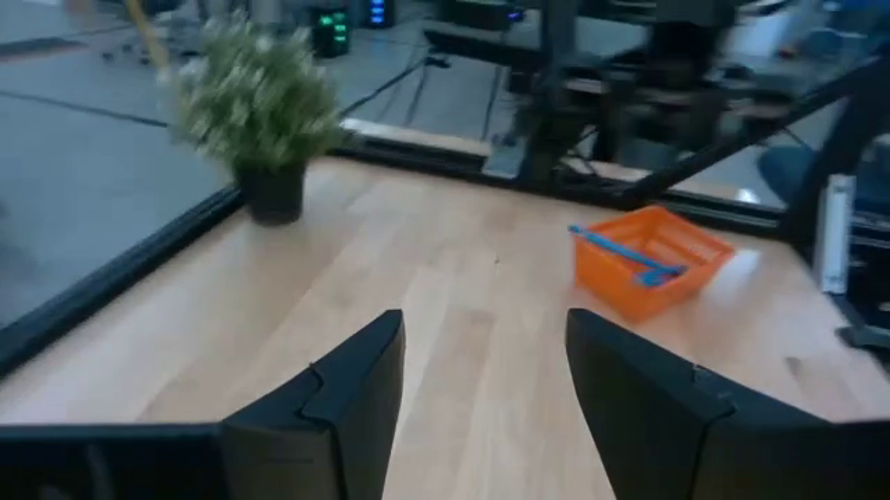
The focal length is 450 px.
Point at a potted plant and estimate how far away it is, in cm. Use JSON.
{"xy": [257, 120], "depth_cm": 42.8}
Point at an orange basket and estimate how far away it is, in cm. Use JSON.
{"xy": [657, 234], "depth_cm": 55.7}
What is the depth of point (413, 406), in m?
0.352
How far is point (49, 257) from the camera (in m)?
1.759
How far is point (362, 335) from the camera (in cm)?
8.9
